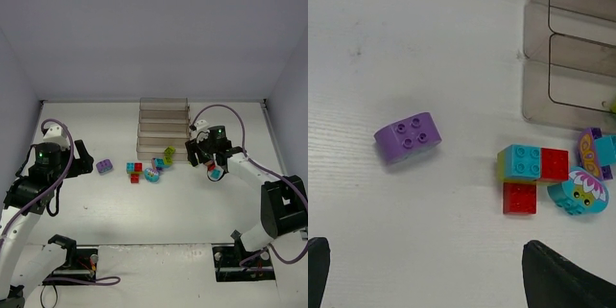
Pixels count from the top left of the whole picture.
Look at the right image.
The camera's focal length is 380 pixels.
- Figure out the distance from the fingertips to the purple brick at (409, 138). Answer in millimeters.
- 226 mm
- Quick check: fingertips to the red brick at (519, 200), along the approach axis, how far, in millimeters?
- 181 mm
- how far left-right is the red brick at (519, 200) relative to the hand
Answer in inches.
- Right by 3.7 in
